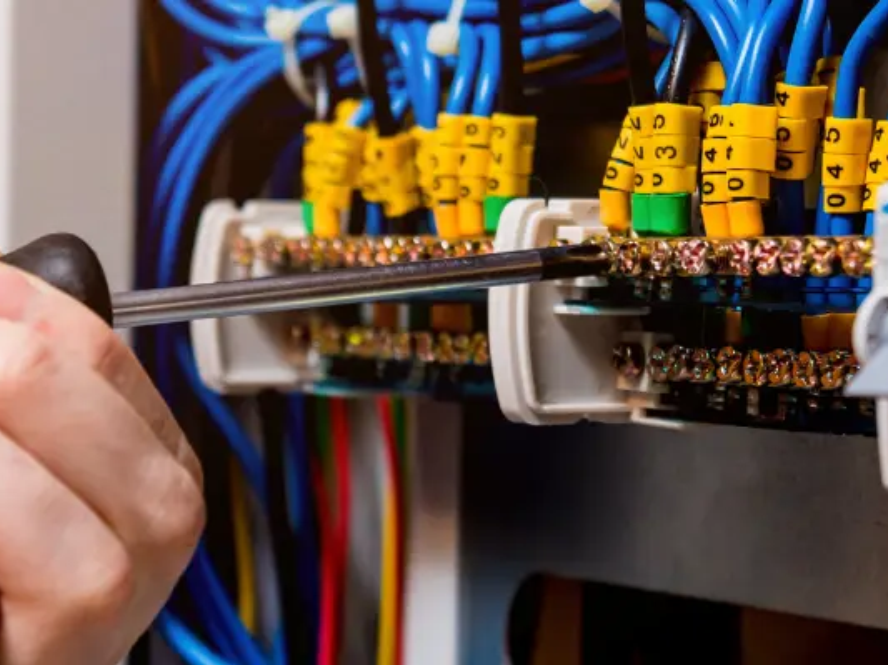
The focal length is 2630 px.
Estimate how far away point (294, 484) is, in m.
0.711
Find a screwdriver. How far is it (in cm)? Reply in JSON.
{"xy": [112, 307], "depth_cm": 51.1}
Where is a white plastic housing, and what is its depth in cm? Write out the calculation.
Pixel: (548, 334)
Opposite edges: (535, 200), (562, 422)
Span in pixels = √((562 − 535)² + (422 − 200)²) = 224 px
Real span ≈ 4.9 cm
Depth = focal length × real span / span in pixels = 2630 × 4.9 / 224 = 57.5 cm
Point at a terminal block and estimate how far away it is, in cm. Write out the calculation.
Pixel: (680, 329)
Opposite edges: (493, 315), (845, 337)
Span in pixels = √((845 − 493)² + (337 − 315)²) = 353 px
Real span ≈ 7.6 cm
Depth = focal length × real span / span in pixels = 2630 × 7.6 / 353 = 56.6 cm
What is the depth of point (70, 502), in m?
0.478
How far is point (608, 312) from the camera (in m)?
0.577
